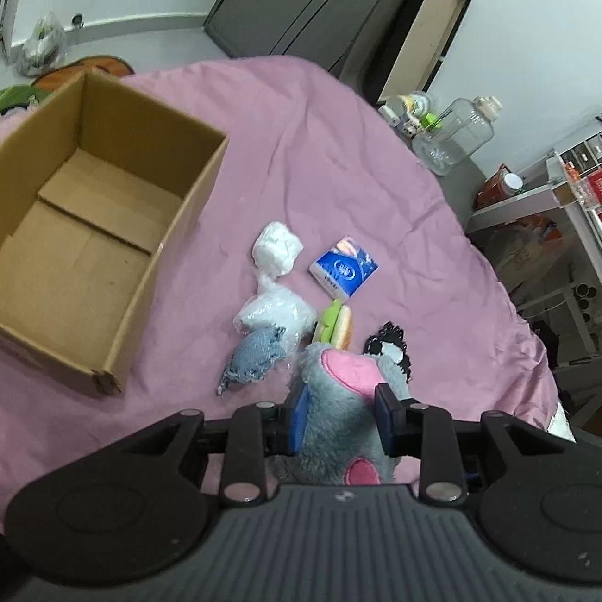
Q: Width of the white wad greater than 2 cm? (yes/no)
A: yes
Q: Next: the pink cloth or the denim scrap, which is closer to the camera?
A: the denim scrap
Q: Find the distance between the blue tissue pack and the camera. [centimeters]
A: 35.7 cm
